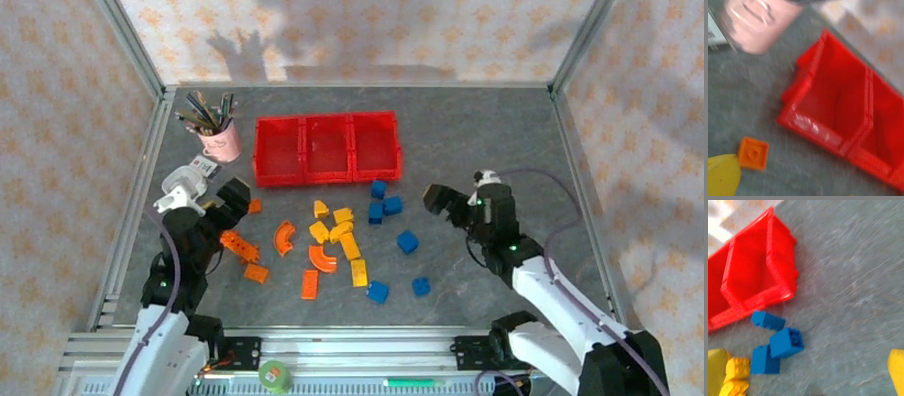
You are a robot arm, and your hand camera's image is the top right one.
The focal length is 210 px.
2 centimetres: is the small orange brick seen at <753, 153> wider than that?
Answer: yes
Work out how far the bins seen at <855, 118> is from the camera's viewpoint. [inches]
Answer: 13.9 inches
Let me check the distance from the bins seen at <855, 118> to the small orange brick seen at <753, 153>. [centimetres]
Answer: 17.2 centimetres
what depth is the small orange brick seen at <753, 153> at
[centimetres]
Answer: 24.6 centimetres
